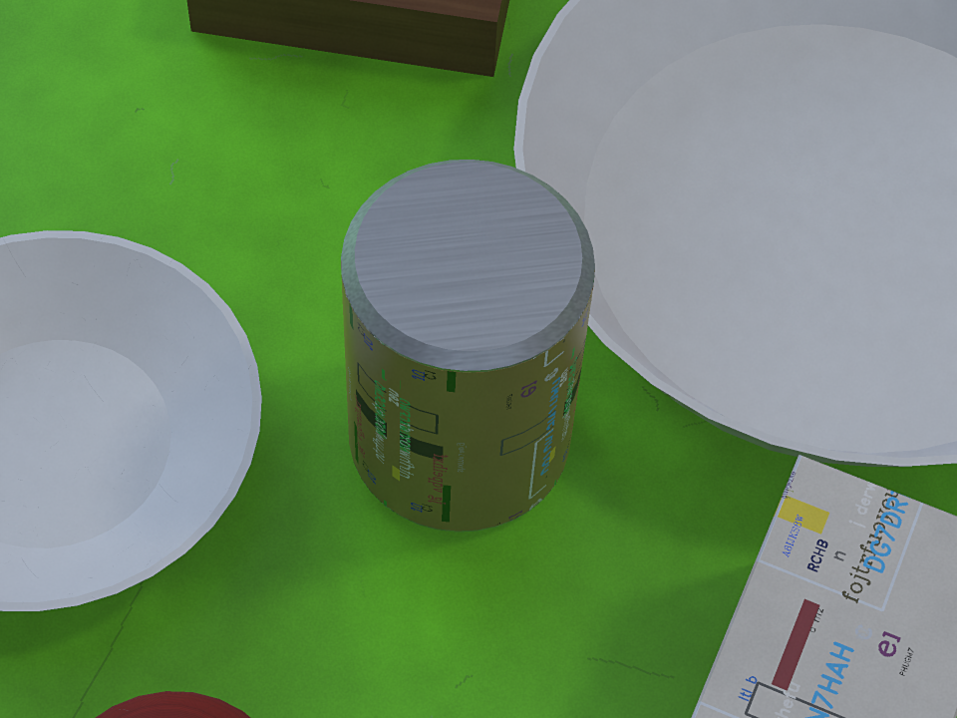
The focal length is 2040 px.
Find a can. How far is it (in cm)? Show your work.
Position in the image: (464, 341)
Edge pixels: (345, 346), (584, 346)
Apparent span = 584 − 345 = 239 px
Real span ≈ 7.1 cm
Distance = focal length × real span / apparent span = 2040 × 7.1 / 239 = 60.6 cm
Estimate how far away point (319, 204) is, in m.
0.731
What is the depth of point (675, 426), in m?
0.688
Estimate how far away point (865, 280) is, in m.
0.717
